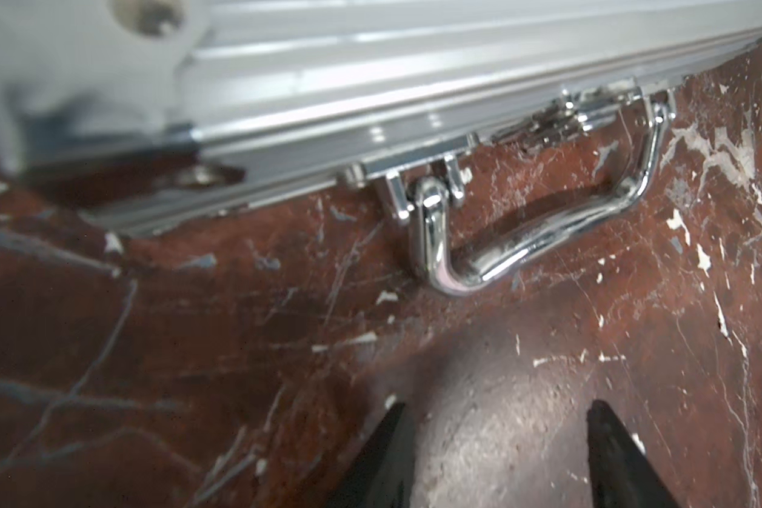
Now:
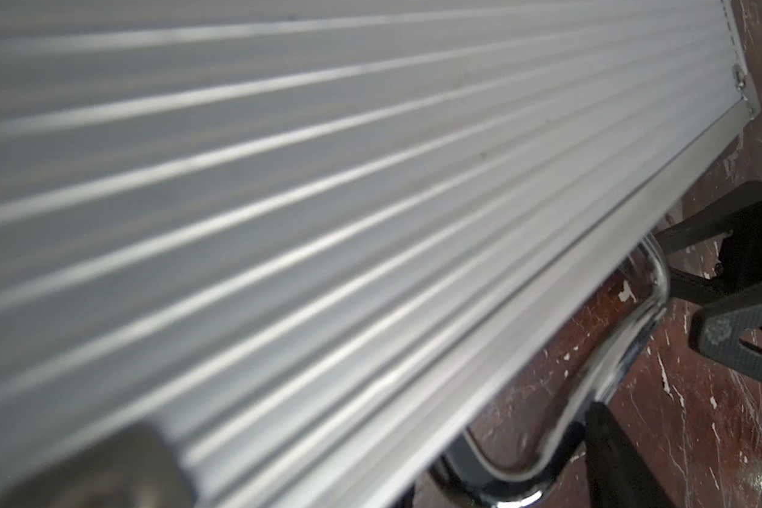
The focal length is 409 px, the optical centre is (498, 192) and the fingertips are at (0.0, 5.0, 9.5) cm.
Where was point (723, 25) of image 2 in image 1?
out of view
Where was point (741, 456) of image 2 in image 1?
out of view
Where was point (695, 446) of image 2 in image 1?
[760, 403]
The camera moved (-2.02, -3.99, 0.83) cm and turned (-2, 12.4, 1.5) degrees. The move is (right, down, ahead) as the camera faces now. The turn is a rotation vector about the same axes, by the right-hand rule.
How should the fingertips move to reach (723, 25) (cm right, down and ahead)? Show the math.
Match in image 1: out of view, so can't triangulate
Depth ≈ 14.5 cm
Right of the camera ≈ 8.0 cm
Down from the camera ≈ -5.6 cm
Offset = (right, down, depth) − fingertips = (8.0, -5.6, 14.5) − (0.0, 5.0, 9.5) = (8.0, -10.6, 5.0) cm
Between the fingers? no
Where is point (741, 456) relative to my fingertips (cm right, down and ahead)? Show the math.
Match in image 1: out of view, so can't triangulate
Depth ≈ 25.2 cm
Right of the camera ≈ 15.1 cm
Down from the camera ≈ 15.3 cm
Offset = (right, down, depth) − fingertips = (15.1, 15.3, 25.2) − (0.0, 5.0, 9.5) = (15.1, 10.3, 15.7) cm
Between the fingers? no
